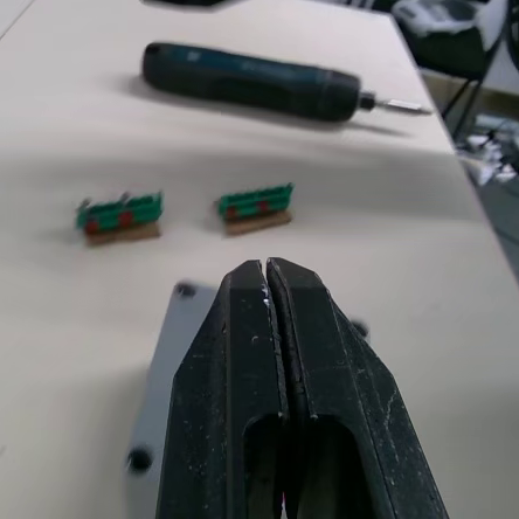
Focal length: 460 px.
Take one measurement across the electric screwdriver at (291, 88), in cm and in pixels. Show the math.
Real span ≈ 24.0 cm
Edge pixels: (143, 61), (427, 113)
Span in the image = √((427 − 143)² + (113 − 61)²) = 289 px
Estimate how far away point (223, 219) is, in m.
0.26
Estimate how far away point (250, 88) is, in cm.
34.3
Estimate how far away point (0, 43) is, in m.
0.36
